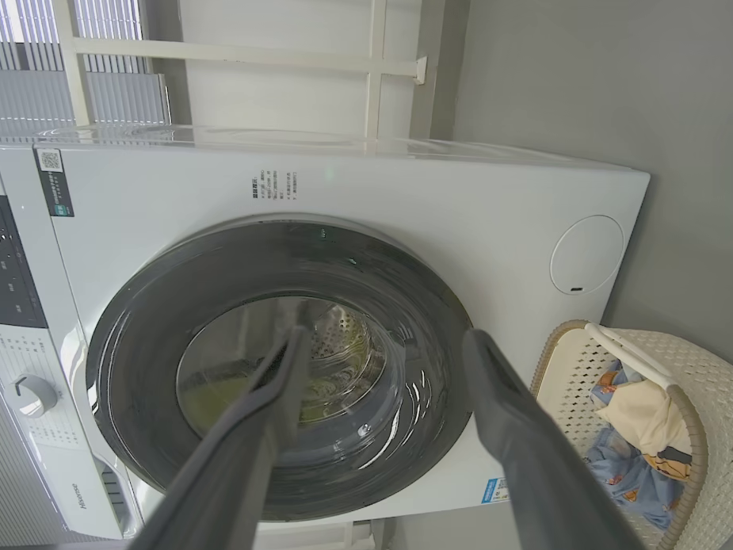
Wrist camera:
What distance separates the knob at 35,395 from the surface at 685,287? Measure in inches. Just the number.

30.7

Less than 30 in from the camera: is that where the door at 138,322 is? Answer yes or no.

Yes.

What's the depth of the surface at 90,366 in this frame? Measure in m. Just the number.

0.401

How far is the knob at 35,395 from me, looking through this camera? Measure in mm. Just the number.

457

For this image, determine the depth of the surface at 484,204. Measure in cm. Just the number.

44.5

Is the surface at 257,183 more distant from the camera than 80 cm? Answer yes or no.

No.

